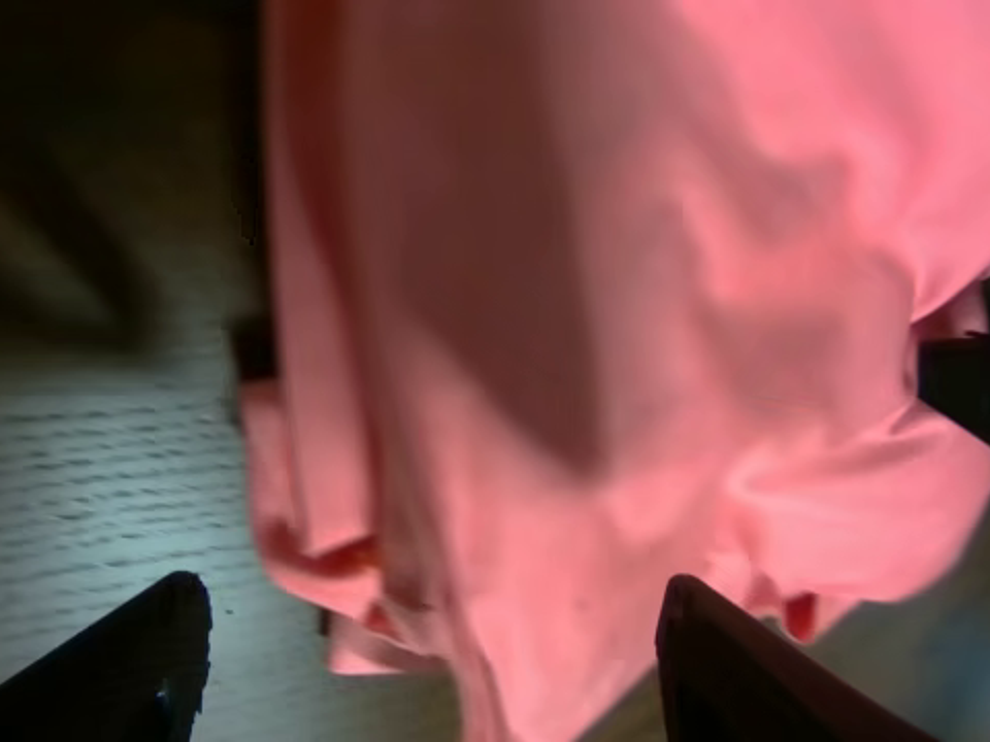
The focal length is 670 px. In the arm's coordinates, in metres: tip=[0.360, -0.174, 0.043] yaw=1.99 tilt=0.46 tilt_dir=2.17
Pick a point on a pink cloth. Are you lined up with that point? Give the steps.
Pink cloth: pixel (640, 209)
Going straight down, the gripper lands at: (389, 568)
Error right in the picture ≈ 0.040 m
Error up in the picture ≈ 0.053 m
Picture right, in the arm's axes = (cos(yaw), sin(yaw)) = (cos(1.99), sin(1.99)) = (-0.407, 0.913)
Picture up, in the arm's axes = (-sin(yaw), cos(yaw)) = (-0.913, -0.407)
Move = error right · picture right + error up · picture up = 0.040 · (-0.407, 0.913) + 0.053 · (-0.913, -0.407) = (-0.065, 0.015) m
Goal = tip + move = (0.360, -0.174) + (-0.065, 0.015) = (0.295, -0.159) m
Length of the move = √((-0.065)² + 0.015²) = 0.067 m
Lined up (within 0.02 m)? 0.067 ≥ 0.02, so no
